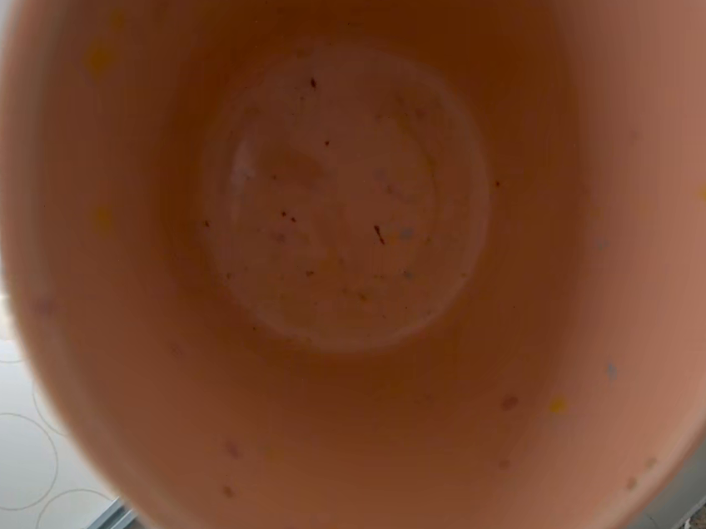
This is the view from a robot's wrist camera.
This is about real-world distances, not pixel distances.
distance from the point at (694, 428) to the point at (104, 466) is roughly 7 centimetres
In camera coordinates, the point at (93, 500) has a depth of 65 centimetres.
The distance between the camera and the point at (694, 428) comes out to 6 centimetres.
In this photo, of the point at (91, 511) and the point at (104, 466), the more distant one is the point at (91, 511).
